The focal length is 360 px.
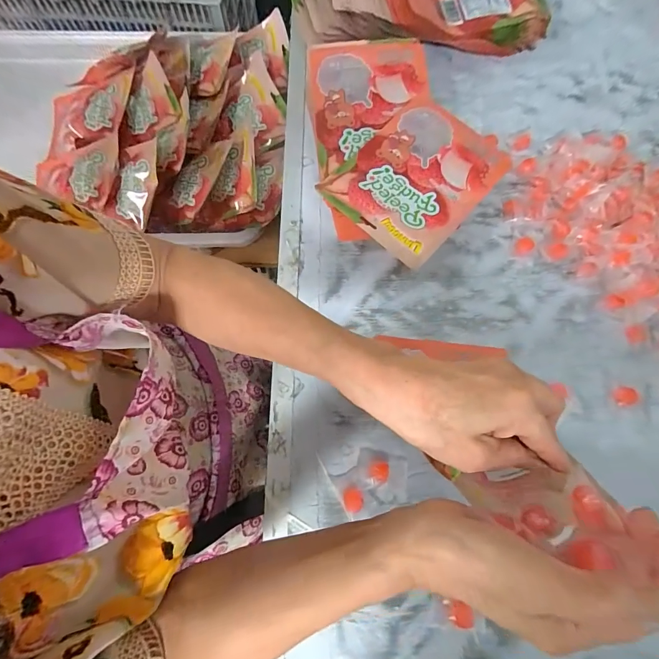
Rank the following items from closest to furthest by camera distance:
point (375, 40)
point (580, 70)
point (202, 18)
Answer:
point (375, 40) → point (580, 70) → point (202, 18)

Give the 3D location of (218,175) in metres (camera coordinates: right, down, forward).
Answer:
(-0.179, -0.248, 0.574)

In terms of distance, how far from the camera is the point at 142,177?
569mm

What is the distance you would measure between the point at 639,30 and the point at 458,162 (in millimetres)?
465

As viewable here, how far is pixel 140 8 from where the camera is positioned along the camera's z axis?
94.2cm

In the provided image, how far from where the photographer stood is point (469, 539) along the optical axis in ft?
0.60

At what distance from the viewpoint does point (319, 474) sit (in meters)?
0.37

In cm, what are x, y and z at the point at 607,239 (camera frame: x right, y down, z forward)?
(33.7, -10.9, 43.2)

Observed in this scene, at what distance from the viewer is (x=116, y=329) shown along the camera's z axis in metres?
0.26

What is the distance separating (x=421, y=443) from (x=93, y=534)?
19.2 cm

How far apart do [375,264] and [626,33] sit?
61.3 cm

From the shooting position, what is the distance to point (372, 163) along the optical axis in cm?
45.2

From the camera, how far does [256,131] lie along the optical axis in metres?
0.62

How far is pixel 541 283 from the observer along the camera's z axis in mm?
441

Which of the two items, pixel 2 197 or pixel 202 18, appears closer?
pixel 2 197

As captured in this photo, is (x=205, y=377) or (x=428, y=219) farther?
(x=428, y=219)

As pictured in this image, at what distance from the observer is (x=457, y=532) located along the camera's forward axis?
19.0 cm

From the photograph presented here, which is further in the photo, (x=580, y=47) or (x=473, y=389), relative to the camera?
(x=580, y=47)

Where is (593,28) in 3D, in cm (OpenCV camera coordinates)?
(44.5, -50.6, 60.0)

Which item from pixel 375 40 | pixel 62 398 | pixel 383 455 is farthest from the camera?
pixel 375 40

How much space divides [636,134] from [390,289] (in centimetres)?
44.2

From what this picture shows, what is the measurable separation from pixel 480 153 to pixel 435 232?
0.14m

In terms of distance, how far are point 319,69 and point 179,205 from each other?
289 millimetres
